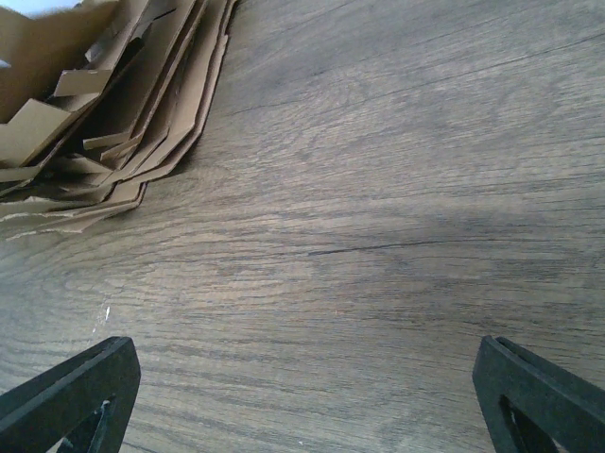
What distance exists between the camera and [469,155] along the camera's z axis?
0.659ft

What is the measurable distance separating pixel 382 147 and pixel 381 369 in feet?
0.432

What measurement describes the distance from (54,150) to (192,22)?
196 mm

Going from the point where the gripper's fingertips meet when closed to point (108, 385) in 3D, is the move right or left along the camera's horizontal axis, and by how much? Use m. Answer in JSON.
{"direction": "left", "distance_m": 0.044}

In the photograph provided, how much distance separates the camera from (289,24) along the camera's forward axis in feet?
1.150

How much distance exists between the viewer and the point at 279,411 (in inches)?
7.62

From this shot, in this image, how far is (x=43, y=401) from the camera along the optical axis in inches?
2.45

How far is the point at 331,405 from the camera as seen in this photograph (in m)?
0.181

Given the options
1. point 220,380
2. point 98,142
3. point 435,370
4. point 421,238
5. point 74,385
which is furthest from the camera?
point 98,142

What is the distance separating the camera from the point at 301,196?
250mm

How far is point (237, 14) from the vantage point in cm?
41.2

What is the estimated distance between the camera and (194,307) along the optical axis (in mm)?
256

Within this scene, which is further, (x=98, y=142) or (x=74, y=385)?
(x=98, y=142)

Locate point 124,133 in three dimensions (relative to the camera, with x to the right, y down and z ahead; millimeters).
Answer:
(-164, -87, 341)

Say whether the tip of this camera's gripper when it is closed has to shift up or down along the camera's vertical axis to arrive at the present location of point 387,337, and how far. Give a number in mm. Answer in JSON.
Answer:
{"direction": "down", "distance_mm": 21}

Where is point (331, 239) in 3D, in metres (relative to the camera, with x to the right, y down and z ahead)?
(0.018, 0.008, 0.223)

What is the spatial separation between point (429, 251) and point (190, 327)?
0.163 meters

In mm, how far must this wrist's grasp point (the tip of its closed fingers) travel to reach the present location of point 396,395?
96

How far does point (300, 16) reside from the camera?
347 millimetres

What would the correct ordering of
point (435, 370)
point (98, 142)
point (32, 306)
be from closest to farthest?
point (435, 370), point (98, 142), point (32, 306)

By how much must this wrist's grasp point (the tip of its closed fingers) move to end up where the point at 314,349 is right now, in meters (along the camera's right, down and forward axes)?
(0.006, 0.032, 0.103)

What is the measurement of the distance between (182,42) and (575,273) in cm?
38.7

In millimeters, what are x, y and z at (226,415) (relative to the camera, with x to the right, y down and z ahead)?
(-42, 108, 208)

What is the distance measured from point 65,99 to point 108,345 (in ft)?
0.942

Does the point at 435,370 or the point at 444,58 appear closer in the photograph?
the point at 435,370

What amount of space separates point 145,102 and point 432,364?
1.118 feet
